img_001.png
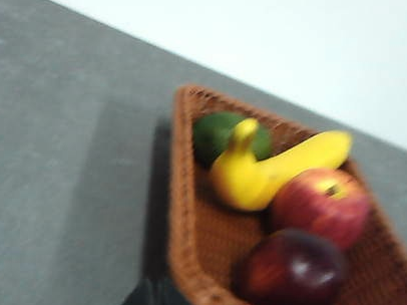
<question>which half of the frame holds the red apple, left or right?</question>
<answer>right</answer>
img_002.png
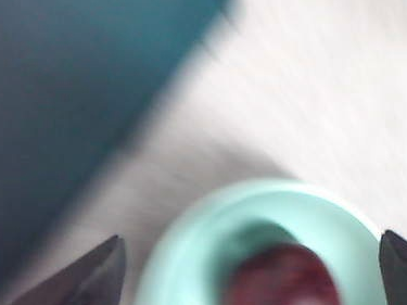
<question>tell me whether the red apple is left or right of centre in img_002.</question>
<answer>right</answer>
